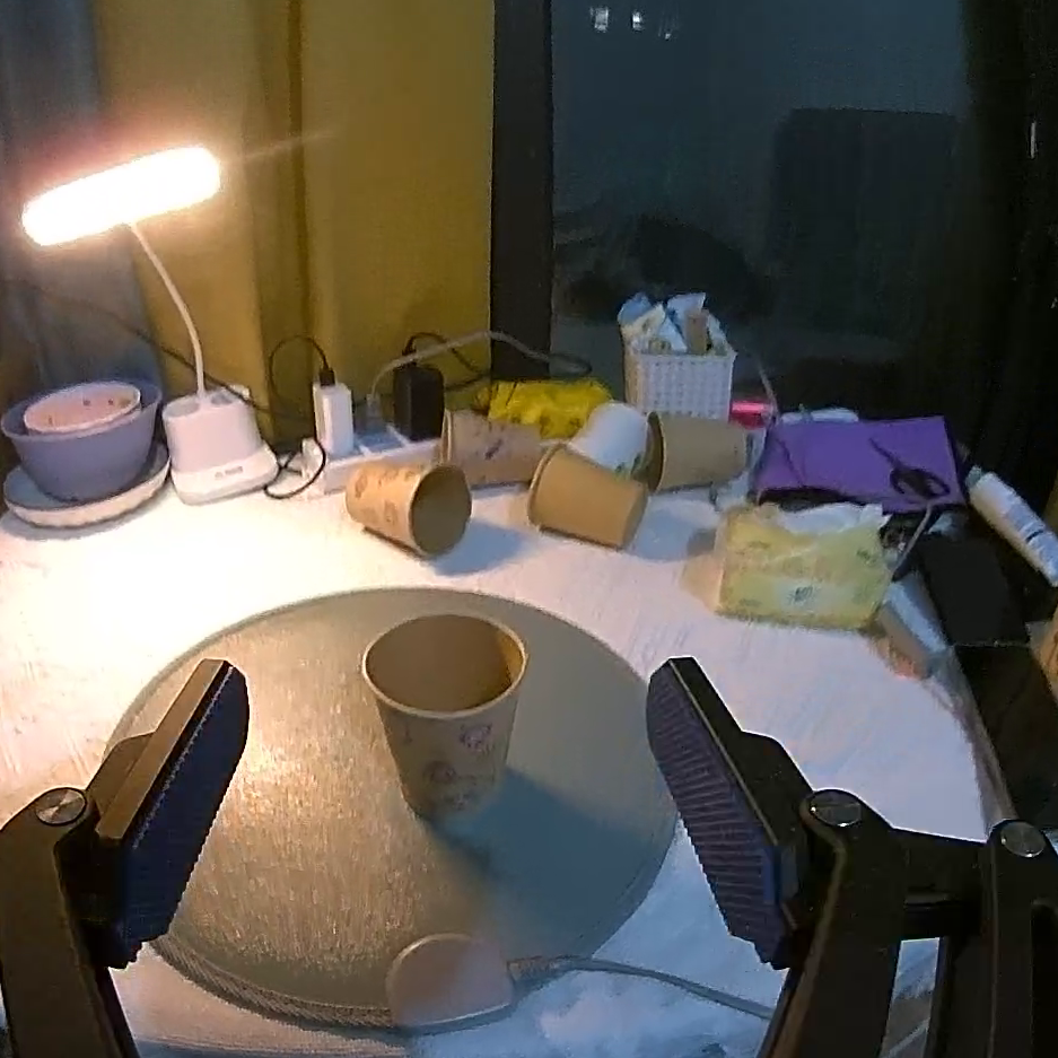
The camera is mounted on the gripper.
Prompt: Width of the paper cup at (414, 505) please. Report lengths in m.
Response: ~0.061 metres

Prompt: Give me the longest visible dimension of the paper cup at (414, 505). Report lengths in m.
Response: ~0.097 metres

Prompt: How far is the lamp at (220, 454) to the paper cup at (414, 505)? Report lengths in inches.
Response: ~9.1 inches

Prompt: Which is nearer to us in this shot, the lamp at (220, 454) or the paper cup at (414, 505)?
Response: the paper cup

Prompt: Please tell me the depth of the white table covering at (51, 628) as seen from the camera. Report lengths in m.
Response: ~0.440 metres

